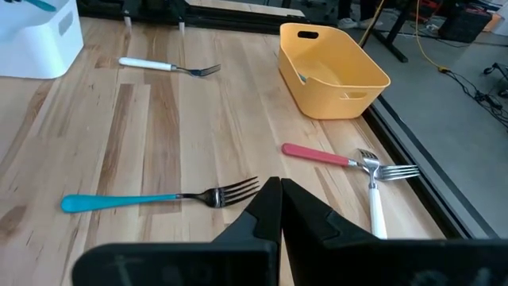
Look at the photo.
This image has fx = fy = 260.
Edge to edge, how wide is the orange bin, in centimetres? 21.7
